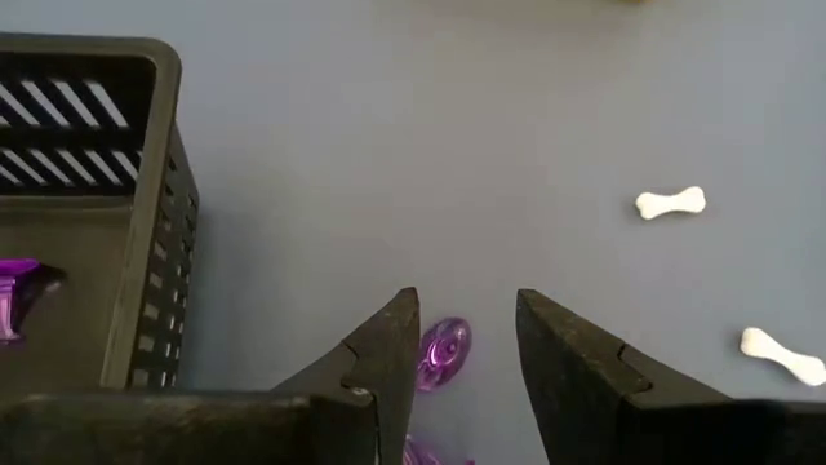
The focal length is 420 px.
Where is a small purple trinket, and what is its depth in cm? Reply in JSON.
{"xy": [445, 340], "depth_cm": 12.7}
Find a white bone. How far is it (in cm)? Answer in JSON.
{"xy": [654, 204], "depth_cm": 14.7}
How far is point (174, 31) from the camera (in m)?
0.16
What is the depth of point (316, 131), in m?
0.15
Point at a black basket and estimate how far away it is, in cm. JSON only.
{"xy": [98, 193], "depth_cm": 12.6}
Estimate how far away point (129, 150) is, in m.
0.11
